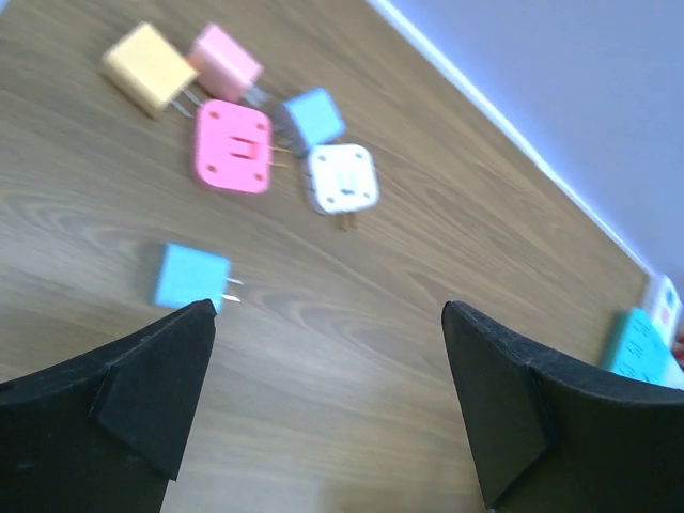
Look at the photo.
To approach the yellow cube socket from the side facing the white adapter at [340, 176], do I come in from the left or right, in the camera view? -> right
If rows were numbered upward starting from the bottom edge, which of the white adapter or the yellow cube socket would be in a higher-numbered row? -> the yellow cube socket
If you cut the photo in half but wanted to keep the yellow cube socket, which half would you keep, right or left? -> left
When a scanner sweeps this picture from top to bottom, does it reach the white adapter earlier than the yellow cube socket? -> no
